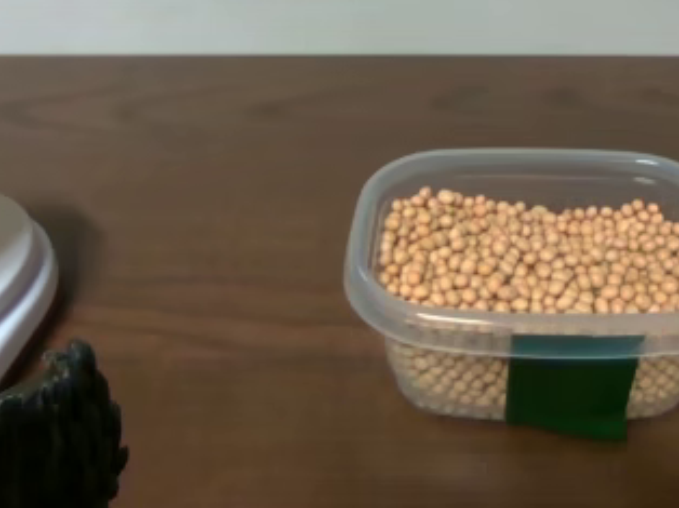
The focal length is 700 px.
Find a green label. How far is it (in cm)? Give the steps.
Location: (567, 394)
Edge pixels: (509, 374), (631, 390)
Size in pixels = √((631 − 509)² + (390 − 374)²) = 123 px
True size ≈ 4.6 cm
Depth = focal length × true size / size in pixels = 700 × 4.6 / 123 = 26.2 cm
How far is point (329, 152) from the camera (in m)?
0.476
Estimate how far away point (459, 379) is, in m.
0.267
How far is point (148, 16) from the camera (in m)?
0.598
